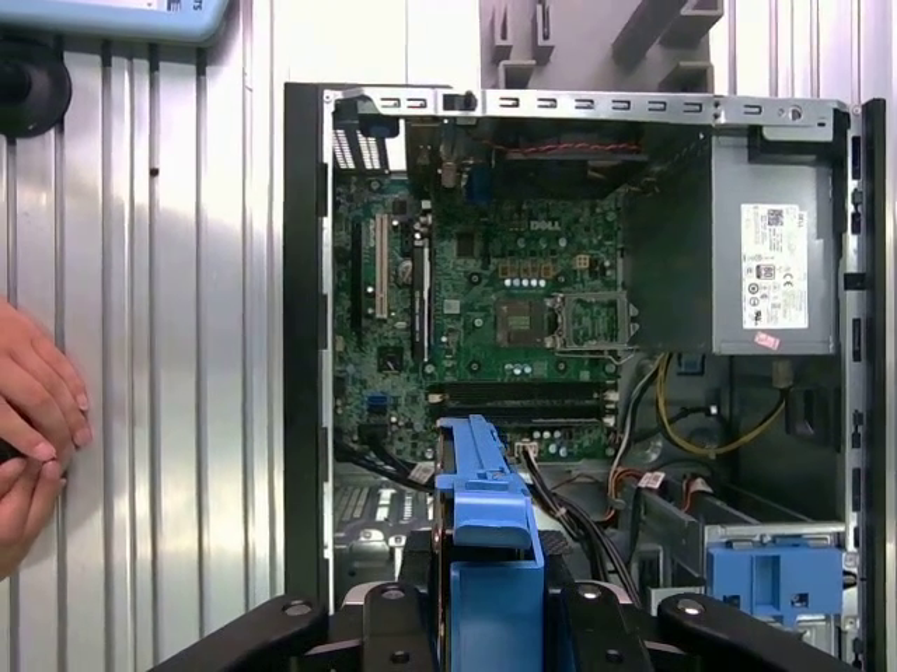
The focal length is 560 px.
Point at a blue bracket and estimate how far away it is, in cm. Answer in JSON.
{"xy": [496, 588], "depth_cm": 12.7}
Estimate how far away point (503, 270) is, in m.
0.475
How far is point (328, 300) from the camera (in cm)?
32.2
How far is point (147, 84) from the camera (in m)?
0.482
